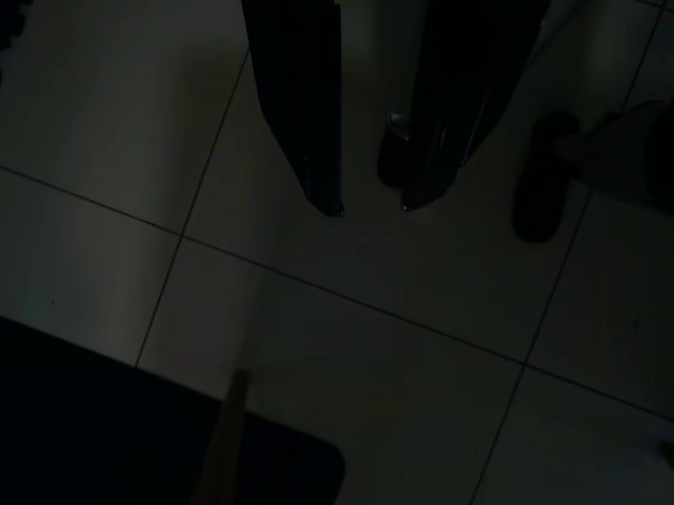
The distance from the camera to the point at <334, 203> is 9.6 cm.
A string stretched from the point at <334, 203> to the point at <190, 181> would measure 63.1 cm.
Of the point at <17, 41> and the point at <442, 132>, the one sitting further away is the point at <17, 41>.
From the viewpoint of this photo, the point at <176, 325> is 68.4 cm away.
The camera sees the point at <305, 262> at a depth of 68.0 cm.
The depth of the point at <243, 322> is 68.4 cm.
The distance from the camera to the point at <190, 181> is 67.1 cm.
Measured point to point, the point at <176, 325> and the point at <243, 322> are 11.1 cm apart.
